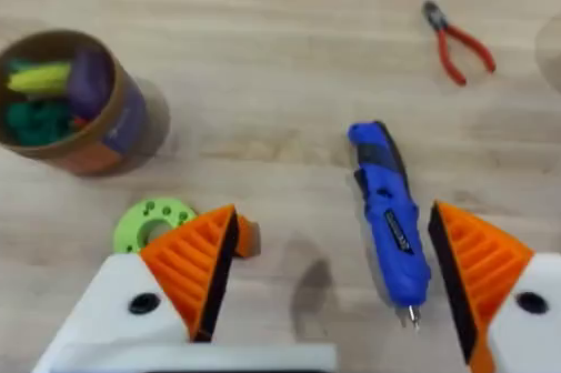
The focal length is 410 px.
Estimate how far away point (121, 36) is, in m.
0.531
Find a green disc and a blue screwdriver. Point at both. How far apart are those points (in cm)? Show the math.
Green disc: pixel (159, 210), depth ≈ 43.0 cm
Blue screwdriver: pixel (381, 175), depth ≈ 42.3 cm
Offset in the image plane ≈ 23.7 cm
Depth offset = 43.0 − 42.3 = 0.7 cm
Straight-line distance = √(offset in the image plane² + depth offset²) = √(23.7² + 0.7²) = 23.7 cm
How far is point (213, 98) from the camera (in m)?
0.498
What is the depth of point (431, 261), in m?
0.432
